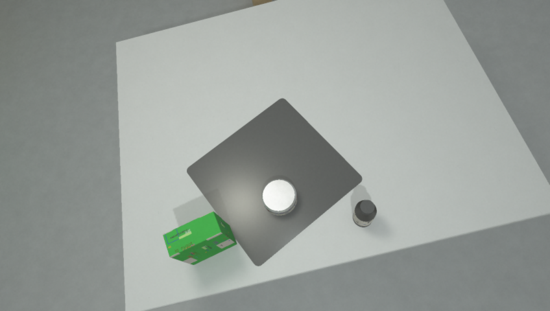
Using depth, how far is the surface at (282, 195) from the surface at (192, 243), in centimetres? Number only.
24.1
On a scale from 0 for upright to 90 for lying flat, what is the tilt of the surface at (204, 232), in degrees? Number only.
90
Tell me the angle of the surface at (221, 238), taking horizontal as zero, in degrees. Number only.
90
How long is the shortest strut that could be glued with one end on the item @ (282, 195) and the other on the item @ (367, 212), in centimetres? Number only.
13.7
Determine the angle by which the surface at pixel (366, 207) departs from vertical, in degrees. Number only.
90
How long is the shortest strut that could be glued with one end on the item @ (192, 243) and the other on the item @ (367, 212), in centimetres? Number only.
28.3
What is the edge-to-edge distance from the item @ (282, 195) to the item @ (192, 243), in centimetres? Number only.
9.8
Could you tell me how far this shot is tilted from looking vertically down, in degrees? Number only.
24
